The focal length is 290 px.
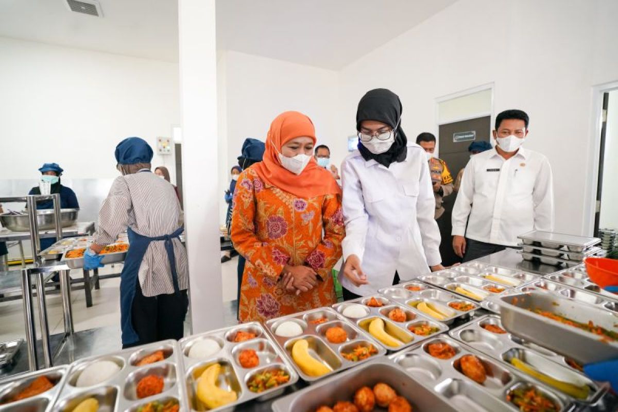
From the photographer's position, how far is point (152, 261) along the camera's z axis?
2.09m

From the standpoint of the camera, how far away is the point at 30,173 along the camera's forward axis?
565 cm

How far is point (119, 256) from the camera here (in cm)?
215

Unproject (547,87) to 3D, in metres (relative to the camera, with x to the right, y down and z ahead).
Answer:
(2.81, -1.40, 3.39)

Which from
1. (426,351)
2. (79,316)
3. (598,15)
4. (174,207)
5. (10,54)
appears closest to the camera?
(426,351)

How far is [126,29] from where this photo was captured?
5109 mm

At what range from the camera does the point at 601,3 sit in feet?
9.59

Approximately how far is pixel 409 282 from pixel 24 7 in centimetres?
672

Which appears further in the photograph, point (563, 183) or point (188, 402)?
point (563, 183)

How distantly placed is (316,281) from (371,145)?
2.55 feet

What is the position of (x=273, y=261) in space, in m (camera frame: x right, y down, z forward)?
(-0.17, 0.27, 1.41)

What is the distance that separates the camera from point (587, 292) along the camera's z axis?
1269 millimetres

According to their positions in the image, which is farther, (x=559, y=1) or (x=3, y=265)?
(x=3, y=265)

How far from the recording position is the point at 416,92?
203 inches

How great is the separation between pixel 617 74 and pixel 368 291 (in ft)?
11.6

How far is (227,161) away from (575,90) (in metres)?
5.58

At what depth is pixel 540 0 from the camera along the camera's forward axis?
3363 millimetres

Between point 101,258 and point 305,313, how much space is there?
180 cm

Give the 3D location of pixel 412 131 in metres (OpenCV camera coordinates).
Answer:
(1.92, -1.39, 5.34)

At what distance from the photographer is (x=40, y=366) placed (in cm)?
240

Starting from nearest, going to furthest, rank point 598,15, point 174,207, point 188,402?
point 188,402 < point 174,207 < point 598,15

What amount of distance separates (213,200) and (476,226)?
2221 millimetres

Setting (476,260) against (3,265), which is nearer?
(476,260)
